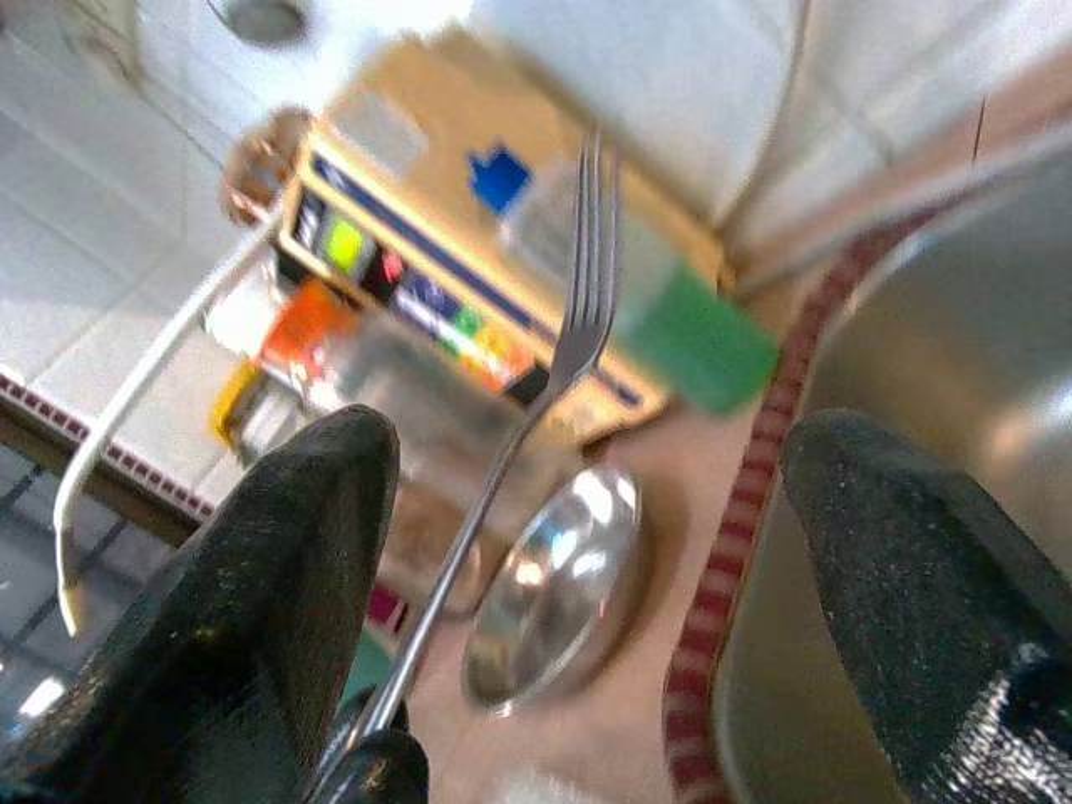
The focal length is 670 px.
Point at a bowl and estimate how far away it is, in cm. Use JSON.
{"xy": [556, 610], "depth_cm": 41.9}
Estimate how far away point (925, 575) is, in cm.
6.7
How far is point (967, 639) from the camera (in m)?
0.062
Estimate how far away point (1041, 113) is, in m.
0.319
